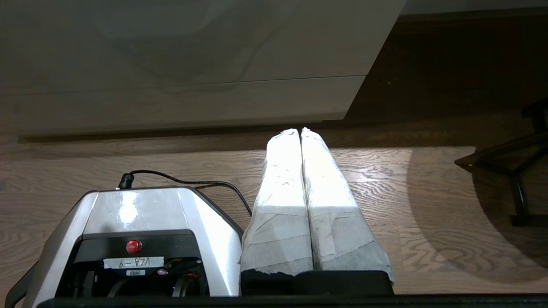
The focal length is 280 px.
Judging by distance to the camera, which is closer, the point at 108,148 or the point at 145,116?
the point at 145,116

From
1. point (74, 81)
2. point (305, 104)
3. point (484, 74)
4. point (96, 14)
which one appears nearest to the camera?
point (96, 14)

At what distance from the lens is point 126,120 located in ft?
2.470

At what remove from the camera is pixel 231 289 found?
0.553 metres

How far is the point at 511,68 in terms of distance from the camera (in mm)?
902

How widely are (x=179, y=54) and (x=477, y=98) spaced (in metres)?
0.910

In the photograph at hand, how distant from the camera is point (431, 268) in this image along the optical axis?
782 millimetres

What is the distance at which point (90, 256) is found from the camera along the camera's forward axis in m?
0.591

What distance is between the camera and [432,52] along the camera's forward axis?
92.9 cm

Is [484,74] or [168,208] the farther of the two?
[484,74]

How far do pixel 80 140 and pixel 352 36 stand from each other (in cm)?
91.6

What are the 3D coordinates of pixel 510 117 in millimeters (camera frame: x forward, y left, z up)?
(865, -741, 121)

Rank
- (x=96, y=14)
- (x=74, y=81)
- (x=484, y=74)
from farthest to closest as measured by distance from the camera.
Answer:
(x=484, y=74) → (x=74, y=81) → (x=96, y=14)

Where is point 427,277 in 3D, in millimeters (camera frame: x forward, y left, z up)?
(776, -431, -345)

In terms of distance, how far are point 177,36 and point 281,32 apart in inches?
6.74

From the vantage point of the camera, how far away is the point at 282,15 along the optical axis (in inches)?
16.04

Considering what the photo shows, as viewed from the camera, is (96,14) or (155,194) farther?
(155,194)

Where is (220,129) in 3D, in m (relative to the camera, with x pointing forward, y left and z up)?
(0.905, 0.180, 0.084)

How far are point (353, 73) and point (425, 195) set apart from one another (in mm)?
471

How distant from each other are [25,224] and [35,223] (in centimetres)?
3.2

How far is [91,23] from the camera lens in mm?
411

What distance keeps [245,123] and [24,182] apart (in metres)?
0.757

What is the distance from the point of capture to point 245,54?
1.660ft
